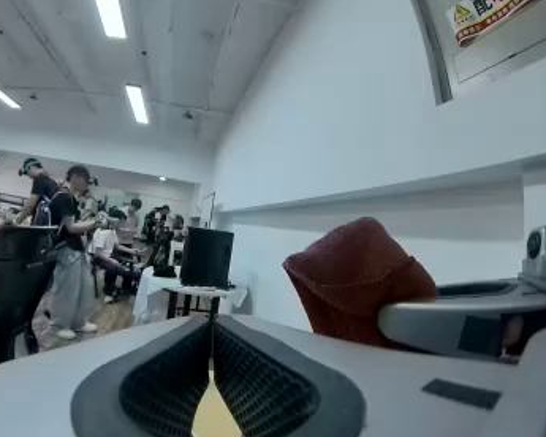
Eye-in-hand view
**Question:** What's the distance to the point at <94, 89> from the camera position? No need to be exact.
**Answer:** 3.1 m

**Question:** What's the distance to the point at <263, 292> from the camera position? No need to be exact.
**Answer:** 2.0 m

**Question:** What's the distance to the point at <323, 190> from the camera position? No need to be exact.
**Answer:** 1.2 m

**Question:** What's the distance to the point at <197, 87> from the camera position? No need to be exact.
**Answer:** 3.2 m

**Question:** What's the distance to the point at <312, 121> from the camera position? No need to be exact.
**Answer:** 1.4 m

